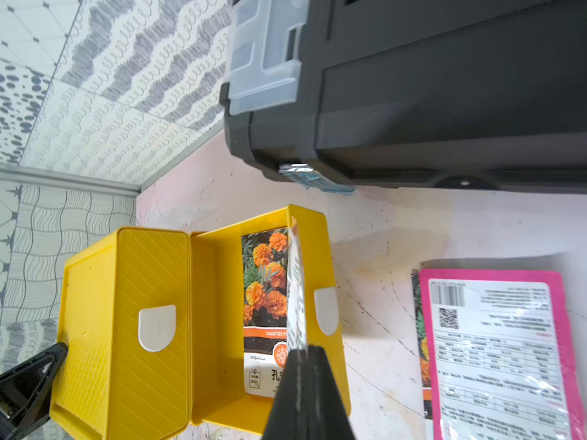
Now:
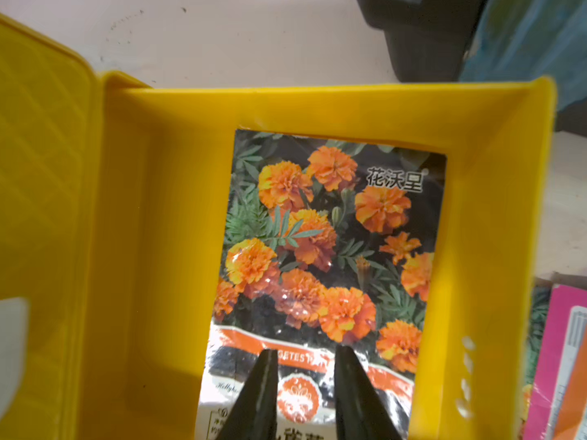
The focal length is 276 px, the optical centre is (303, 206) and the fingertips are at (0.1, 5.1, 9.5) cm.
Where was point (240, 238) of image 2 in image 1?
[249, 283]
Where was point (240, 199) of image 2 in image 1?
[247, 265]
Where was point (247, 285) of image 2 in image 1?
[255, 303]
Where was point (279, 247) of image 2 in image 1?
[264, 282]
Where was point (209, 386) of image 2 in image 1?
[247, 359]
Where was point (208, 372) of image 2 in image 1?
[245, 352]
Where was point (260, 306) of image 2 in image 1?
[261, 313]
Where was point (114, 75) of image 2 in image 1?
[193, 232]
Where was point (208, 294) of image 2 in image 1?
[241, 314]
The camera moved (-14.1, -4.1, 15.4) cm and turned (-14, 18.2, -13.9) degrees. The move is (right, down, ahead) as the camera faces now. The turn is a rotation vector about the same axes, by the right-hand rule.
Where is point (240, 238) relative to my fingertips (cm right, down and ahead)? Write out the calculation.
Match in image 1: (249, 283)
Lens distortion: small
Corrected for the turn = (249, 283) rotated by (14, -18.2, 13.9) degrees = (141, 191)
Shift in x = 141 - 240 = -99 px
Pixels from centre = 141 - 303 = -162 px
Depth = (focal length * move right - pixels from centre * move ahead) / shift = (276 * (-14.1) - (-162) * 15.4) / (-99) = (-3891.6 - (-2494.8)) / (-99) = -1396.8 / (-99) = 14.1 cm
Right of the camera = (x - centre x) * depth / focal length = (240 - 303) * 14.1 / 276 = -3.2 cm
Down from the camera = (y - centre y) * depth / focal length = (238 - 206) * 14.1 / 276 = 1.6 cm
From the fingertips = (right, down, depth) - fingertips = (-3.2, 1.6, 14.1) - (0.1, 5.1, 9.5) = (-3.3, -3.5, 4.6) cm
Between the fingers? no
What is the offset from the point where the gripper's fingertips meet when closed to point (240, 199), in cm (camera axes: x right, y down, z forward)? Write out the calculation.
Match in image 1: (247, 265)
Lens distortion: small
Corrected for the turn = (247, 265) rotated by (14, -18.2, 13.9) degrees = (142, 172)
Shift in x = 142 - 240 = -98 px
Pixels from centre = 142 - 303 = -161 px
Depth = (focal length * move right - pixels from centre * move ahead) / shift = (276 * (-14.1) - (-161) * 15.4) / (-98) = (-3891.6 - (-2479.4)) / (-98) = -1412.2 / (-98) = 14.4 cm
Right of the camera = (x - centre x) * depth / focal length = (240 - 303) * 14.4 / 276 = -3.3 cm
Down from the camera = (y - centre y) * depth / focal length = (199 - 206) * 14.4 / 276 = -0.4 cm
From the fingertips = (right, down, depth) - fingertips = (-3.3, -0.4, 14.4) - (0.1, 5.1, 9.5) = (-3.4, -5.5, 4.9) cm
Between the fingers? no
